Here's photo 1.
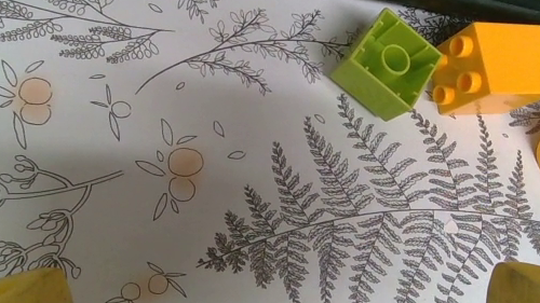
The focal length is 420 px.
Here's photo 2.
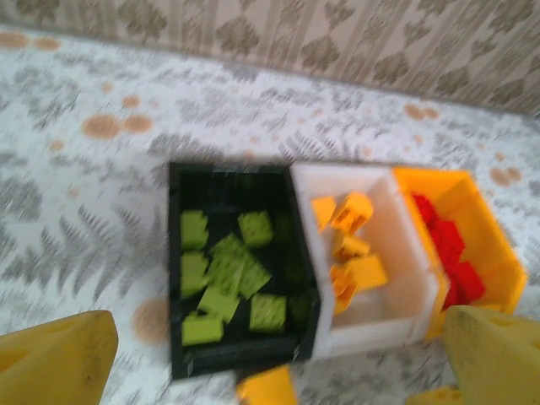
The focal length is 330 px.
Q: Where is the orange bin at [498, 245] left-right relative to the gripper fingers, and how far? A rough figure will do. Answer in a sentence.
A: Relative to the jaws, the side-to-side position of the orange bin at [498, 245] is 25 cm right.
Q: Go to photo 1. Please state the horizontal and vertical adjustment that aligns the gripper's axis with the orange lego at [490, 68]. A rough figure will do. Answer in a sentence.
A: The gripper is lined up with the orange lego at [490, 68] once it moves 9 cm right and 2 cm up.
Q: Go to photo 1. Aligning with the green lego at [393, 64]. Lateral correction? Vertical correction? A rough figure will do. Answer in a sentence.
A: Before approaching the green lego at [393, 64], the arm must first move 5 cm right and 2 cm up.
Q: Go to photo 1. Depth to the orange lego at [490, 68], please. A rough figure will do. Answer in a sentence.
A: From the lens, the orange lego at [490, 68] is about 17 cm away.
